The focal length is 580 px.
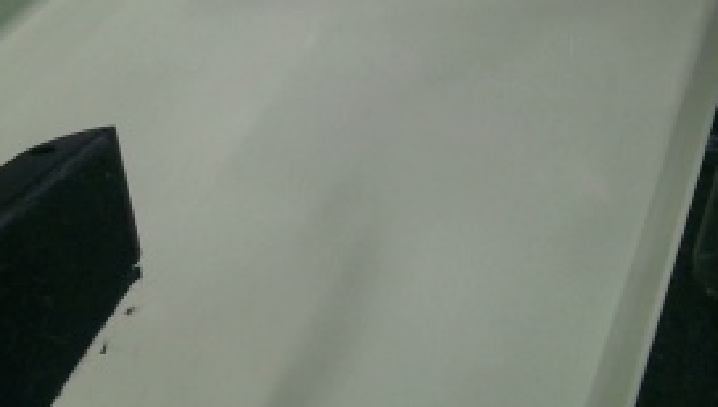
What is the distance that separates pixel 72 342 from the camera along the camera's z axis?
0.07 metres

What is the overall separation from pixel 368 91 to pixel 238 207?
7.1 centimetres

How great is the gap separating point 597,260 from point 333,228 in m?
0.10

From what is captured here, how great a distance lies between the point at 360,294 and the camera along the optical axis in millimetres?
192

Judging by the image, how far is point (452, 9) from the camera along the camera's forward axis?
0.26 meters

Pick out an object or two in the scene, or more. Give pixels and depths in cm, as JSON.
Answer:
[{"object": "green tray", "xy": [413, 255], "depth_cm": 20.1}]

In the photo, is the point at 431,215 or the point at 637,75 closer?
the point at 431,215

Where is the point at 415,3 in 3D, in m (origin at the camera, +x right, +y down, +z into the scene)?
(0.025, -0.089, 0.255)

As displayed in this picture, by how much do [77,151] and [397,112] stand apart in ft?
0.53

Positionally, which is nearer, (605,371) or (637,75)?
(605,371)

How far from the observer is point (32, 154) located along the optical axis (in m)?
0.08

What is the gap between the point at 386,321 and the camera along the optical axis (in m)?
0.19

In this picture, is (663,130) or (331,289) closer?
(331,289)

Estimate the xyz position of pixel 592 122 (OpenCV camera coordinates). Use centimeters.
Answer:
(9.8, -3.4, 23.6)

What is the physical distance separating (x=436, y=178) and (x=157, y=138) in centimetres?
10.4

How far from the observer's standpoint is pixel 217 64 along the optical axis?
229 mm

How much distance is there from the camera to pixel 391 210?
20.8 centimetres

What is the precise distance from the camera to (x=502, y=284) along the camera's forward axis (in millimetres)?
199
